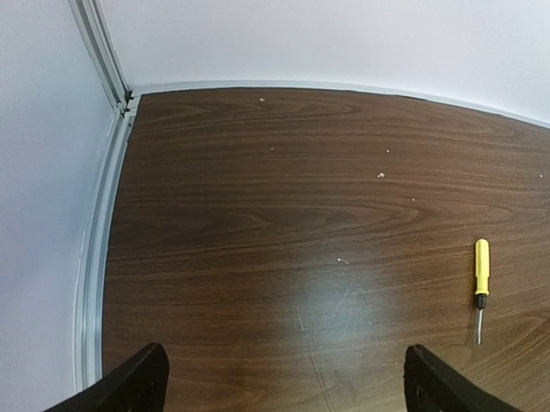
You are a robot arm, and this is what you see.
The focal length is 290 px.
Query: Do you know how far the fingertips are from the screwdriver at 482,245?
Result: About 37.0 cm
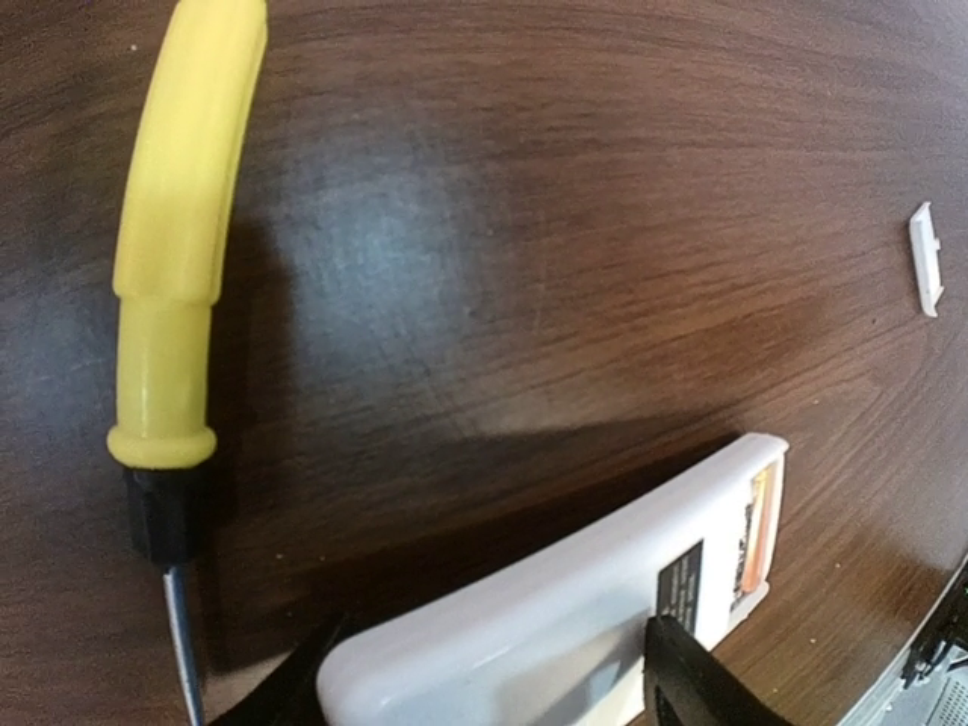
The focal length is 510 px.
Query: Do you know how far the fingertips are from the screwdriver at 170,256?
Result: About 9.1 cm
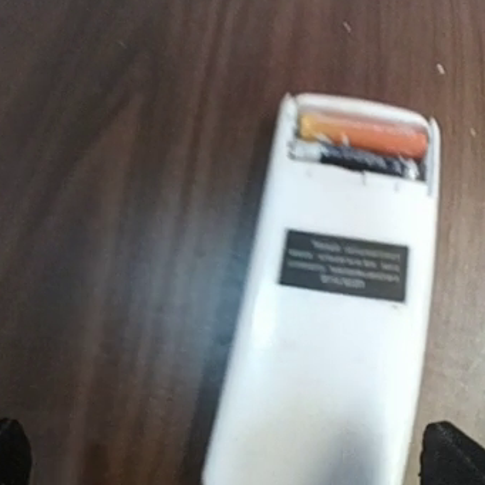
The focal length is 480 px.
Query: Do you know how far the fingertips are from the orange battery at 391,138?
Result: About 11.1 cm
